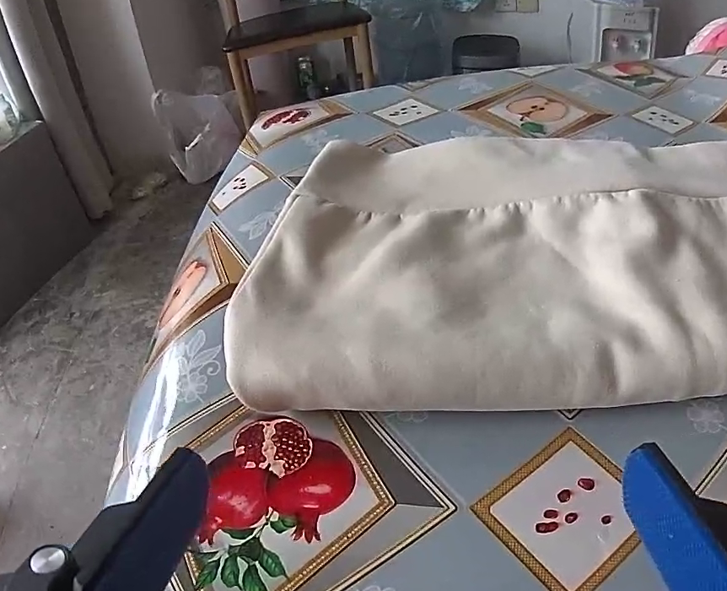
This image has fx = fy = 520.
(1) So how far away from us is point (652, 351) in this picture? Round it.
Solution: From the viewpoint of this photo, point (652, 351) is 9 in away.
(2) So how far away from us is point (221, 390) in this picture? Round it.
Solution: From the viewpoint of this photo, point (221, 390) is 12 in away.
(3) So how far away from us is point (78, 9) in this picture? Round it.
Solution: From the viewpoint of this photo, point (78, 9) is 51 in away.
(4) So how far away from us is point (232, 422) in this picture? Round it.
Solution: From the viewpoint of this photo, point (232, 422) is 11 in away.
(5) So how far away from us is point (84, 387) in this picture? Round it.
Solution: From the viewpoint of this photo, point (84, 387) is 39 in away.
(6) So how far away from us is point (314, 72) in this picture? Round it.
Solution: From the viewpoint of this photo, point (314, 72) is 73 in away.
